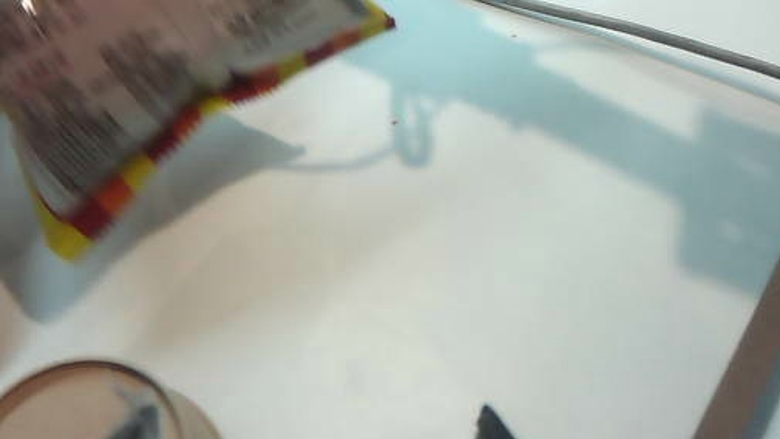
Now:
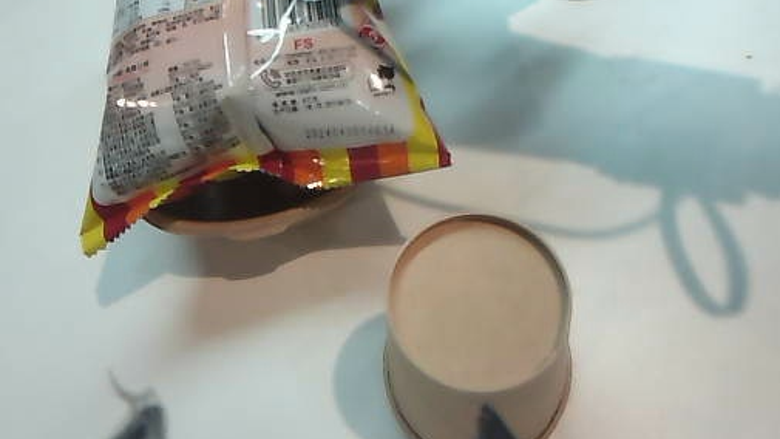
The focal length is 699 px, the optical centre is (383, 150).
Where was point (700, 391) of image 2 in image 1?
out of view
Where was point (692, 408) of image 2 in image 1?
out of view
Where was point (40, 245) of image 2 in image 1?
out of view
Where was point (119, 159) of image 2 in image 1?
moved
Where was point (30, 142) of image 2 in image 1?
out of view
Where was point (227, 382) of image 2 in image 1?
out of view
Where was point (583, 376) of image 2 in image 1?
out of view
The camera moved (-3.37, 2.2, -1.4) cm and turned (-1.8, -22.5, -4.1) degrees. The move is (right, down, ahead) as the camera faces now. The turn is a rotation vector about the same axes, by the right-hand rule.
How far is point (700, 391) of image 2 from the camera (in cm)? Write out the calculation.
Match in image 1: out of view, so can't triangulate
Estimated depth ≈ 27.4 cm
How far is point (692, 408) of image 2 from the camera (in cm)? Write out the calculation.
Match in image 1: out of view, so can't triangulate
Estimated depth ≈ 27.1 cm
